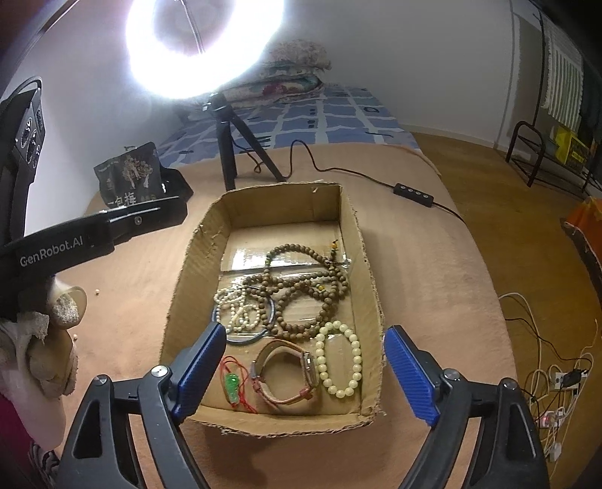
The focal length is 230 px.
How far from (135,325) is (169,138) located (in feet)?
3.229

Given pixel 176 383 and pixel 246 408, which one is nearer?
pixel 176 383

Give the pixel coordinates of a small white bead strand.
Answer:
[237, 305]

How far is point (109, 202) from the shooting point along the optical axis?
1.248 ft

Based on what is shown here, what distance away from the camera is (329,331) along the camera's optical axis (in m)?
0.215

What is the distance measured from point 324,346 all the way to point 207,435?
0.149 metres

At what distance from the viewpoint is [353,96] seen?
3.047ft

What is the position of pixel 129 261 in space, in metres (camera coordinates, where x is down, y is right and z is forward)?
(0.000, -0.303, 0.323)

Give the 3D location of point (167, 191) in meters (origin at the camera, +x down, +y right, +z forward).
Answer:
(-0.125, -0.242, 0.349)

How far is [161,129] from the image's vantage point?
0.816 meters

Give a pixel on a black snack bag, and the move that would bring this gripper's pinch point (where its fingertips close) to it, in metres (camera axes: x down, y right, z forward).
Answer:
(132, 173), offset (-0.206, -0.329, 0.203)

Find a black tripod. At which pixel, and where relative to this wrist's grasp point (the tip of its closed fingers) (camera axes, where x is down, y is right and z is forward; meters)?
(226, 151), offset (-0.207, -0.119, 0.185)

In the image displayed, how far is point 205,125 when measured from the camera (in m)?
0.813

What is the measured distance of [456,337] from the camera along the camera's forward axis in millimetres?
199

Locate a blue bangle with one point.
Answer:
[245, 340]

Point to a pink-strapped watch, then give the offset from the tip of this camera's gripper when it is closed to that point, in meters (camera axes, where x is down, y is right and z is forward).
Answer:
(290,369), offset (0.062, -0.013, 0.067)

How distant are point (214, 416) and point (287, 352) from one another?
0.092 m

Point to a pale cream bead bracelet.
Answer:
(339, 357)

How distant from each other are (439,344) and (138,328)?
361mm

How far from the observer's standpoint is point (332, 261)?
262 millimetres

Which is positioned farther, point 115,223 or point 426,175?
point 426,175

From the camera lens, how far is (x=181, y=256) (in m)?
0.314

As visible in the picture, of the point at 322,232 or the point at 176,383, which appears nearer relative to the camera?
the point at 176,383
